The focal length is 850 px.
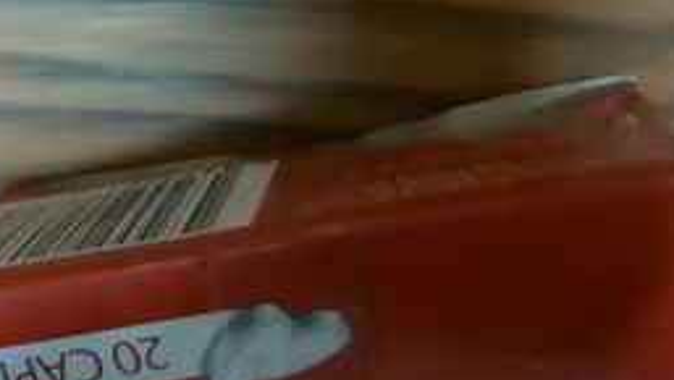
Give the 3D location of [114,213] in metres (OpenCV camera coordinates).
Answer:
(-0.021, 0.002, 0.080)

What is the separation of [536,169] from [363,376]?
0.071 ft

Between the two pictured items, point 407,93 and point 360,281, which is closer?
point 360,281

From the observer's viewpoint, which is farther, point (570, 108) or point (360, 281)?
point (570, 108)

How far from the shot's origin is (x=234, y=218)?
0.238 feet

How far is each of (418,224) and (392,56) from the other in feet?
0.105

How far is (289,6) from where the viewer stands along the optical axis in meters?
0.090

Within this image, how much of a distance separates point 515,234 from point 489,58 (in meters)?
0.033

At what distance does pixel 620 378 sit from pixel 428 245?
0.019 metres

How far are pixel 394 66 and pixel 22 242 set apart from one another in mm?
42

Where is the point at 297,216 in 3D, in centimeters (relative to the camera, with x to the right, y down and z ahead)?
(-0.3, 0.2, 7.0)

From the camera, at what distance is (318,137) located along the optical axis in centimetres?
9.6

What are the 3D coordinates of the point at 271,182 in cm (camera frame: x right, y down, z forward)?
(-0.6, -0.1, 8.2)

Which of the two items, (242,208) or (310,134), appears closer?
(242,208)

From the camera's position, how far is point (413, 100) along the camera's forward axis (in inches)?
3.71

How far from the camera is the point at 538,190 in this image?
0.065 metres

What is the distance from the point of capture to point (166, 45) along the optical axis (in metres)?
0.092

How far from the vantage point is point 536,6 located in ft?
0.296

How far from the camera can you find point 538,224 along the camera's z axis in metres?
0.065

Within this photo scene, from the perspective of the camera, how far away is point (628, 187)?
0.064 meters
